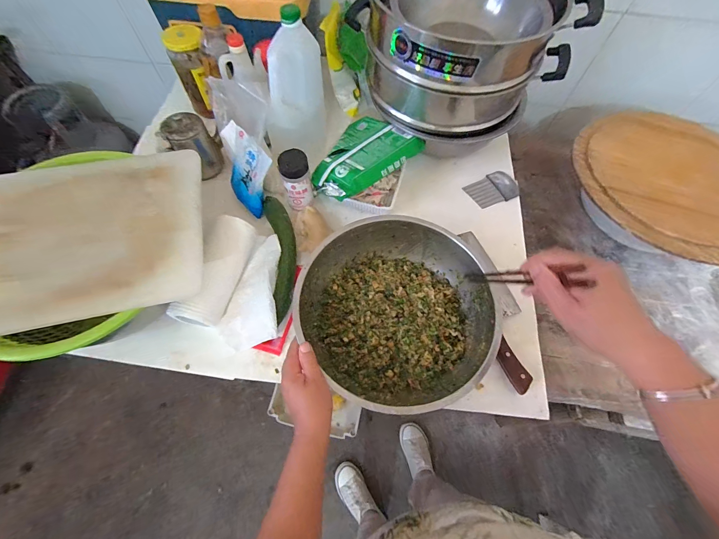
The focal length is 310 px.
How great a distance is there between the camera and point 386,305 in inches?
20.71

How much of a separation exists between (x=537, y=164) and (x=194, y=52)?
3.008 ft

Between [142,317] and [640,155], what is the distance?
1059 mm

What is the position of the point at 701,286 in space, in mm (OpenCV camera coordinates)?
(813, 41, 748)

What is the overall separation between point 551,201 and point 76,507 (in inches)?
78.01

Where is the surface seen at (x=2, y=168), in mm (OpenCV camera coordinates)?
(-1220, -343, 1072)

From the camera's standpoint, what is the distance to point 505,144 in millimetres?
765

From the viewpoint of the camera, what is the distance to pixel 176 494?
1.185m

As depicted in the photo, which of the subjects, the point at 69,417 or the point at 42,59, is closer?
the point at 42,59

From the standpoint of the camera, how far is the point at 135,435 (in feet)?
4.122

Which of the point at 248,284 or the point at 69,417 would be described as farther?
the point at 69,417

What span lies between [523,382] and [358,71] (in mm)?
767

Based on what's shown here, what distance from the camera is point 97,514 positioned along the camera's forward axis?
113.4cm

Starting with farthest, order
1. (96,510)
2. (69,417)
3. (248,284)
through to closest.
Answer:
(69,417)
(96,510)
(248,284)

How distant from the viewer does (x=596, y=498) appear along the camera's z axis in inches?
44.79

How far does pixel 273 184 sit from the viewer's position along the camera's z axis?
687 millimetres

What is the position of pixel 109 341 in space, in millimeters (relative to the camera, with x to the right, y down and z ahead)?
(-419, 121, 526)

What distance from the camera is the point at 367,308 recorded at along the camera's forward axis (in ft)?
1.733

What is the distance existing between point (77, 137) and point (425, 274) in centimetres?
129.5

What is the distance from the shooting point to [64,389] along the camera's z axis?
1.331 meters

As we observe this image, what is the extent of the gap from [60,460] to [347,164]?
1649 mm

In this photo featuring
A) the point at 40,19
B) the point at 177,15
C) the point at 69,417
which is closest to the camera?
the point at 177,15

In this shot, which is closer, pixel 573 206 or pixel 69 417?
pixel 573 206
